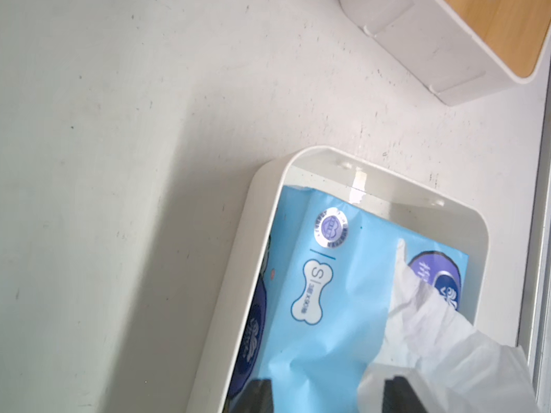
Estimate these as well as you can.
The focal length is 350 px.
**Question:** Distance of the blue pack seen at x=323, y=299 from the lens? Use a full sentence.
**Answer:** The depth of the blue pack seen at x=323, y=299 is 140 millimeters.

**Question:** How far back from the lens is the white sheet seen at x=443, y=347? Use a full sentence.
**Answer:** Relative to the camera, the white sheet seen at x=443, y=347 sits at a depth of 148 millimeters.

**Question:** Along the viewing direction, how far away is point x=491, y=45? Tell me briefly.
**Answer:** Point x=491, y=45 lies at roughly 179 millimeters from the camera.

